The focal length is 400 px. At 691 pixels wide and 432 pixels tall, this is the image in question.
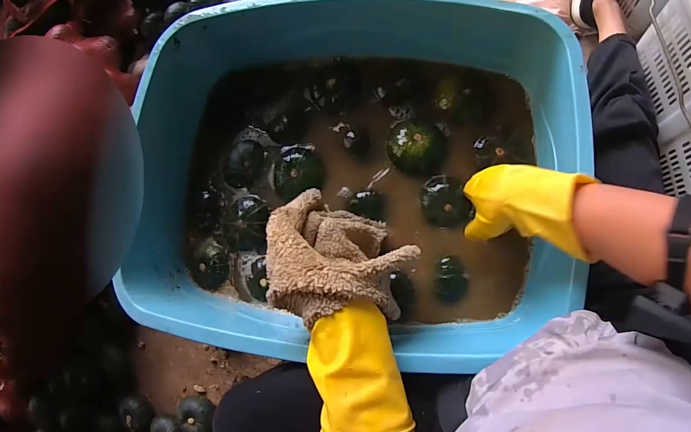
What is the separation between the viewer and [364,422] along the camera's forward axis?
311mm

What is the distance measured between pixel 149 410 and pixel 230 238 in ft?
1.70

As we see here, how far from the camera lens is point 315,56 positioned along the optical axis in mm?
587

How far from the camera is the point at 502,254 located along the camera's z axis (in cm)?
51.3

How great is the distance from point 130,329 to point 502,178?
0.85m

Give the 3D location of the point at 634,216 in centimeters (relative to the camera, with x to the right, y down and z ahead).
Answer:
(23.3, -0.3, 25.8)

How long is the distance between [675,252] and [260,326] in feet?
1.55

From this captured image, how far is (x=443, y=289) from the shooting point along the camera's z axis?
52.4 centimetres

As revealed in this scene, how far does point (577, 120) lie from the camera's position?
0.38 meters

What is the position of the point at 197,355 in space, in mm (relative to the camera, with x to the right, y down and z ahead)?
(-335, 293, 786)

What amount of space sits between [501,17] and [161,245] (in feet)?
1.96

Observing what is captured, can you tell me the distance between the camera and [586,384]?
0.26 meters

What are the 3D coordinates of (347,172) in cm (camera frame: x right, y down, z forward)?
(0.2, -6.4, 57.9)

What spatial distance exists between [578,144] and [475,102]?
0.20 m

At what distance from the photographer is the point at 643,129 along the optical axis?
44.3 centimetres

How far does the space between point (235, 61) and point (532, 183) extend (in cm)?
49.4

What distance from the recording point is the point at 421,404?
1.293 ft

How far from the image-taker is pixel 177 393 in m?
0.77
